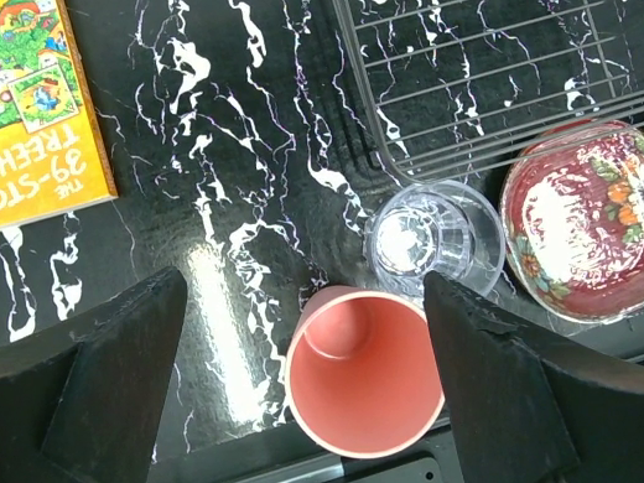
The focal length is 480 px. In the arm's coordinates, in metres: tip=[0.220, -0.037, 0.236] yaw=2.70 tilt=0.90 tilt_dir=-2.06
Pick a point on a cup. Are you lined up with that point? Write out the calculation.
Cup: pixel (364, 393)
Where the gripper would land, going straight down: (290, 246)
Error right in the image ≈ 0.046 m
Error up in the image ≈ -0.088 m
Image right, in the arm's axes = (cos(yaw), sin(yaw)) = (cos(2.70), sin(2.70)) = (-0.904, 0.427)
Image up, in the arm's axes = (-sin(yaw), cos(yaw)) = (-0.427, -0.904)
Move = error right × image right + error up × image up = 0.046 × (-0.904, 0.427) + (-0.088) × (-0.427, -0.904) = (-0.004, 0.099) m
New position = tip + move = (0.220, -0.037) + (-0.004, 0.099) = (0.216, 0.062) m
Length of the move = √((-0.004)² + 0.099²) = 0.099 m
Lined up (within 0.02 m)? 0.099 ≥ 0.02, so no
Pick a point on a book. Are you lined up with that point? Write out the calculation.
Book: pixel (9, 149)
Where the gripper would land, going straight down: (290, 246)
Error right in the image ≈ -0.202 m
Error up in the image ≈ 0.068 m
Image right, in the arm's axes = (cos(yaw), sin(yaw)) = (cos(2.70), sin(2.70)) = (-0.904, 0.427)
Image up, in the arm's axes = (-sin(yaw), cos(yaw)) = (-0.427, -0.904)
Move = error right × image right + error up × image up = -0.202 × (-0.904, 0.427) + 0.068 × (-0.427, -0.904) = (0.154, -0.148) m
New position = tip + move = (0.220, -0.037) + (0.154, -0.148) = (0.374, -0.185) m
Length of the move = √(0.154² + (-0.148)²) = 0.214 m
Lined up (within 0.02 m)? 0.214 ≥ 0.02, so no
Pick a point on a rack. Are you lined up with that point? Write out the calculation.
Rack: pixel (497, 27)
Where the gripper would land, going straight down: (290, 246)
Error right in the image ≈ 0.165 m
Error up in the image ≈ 0.181 m
Image right, in the arm's axes = (cos(yaw), sin(yaw)) = (cos(2.70), sin(2.70)) = (-0.904, 0.427)
Image up, in the arm's axes = (-sin(yaw), cos(yaw)) = (-0.427, -0.904)
Move = error right × image right + error up × image up = 0.165 × (-0.904, 0.427) + 0.181 × (-0.427, -0.904) = (-0.226, -0.093) m
New position = tip + move = (0.220, -0.037) + (-0.226, -0.093) = (-0.006, -0.130) m
Length of the move = √((-0.226)² + (-0.093)²) = 0.244 m
Lined up (within 0.02 m)? 0.244 ≥ 0.02, so no
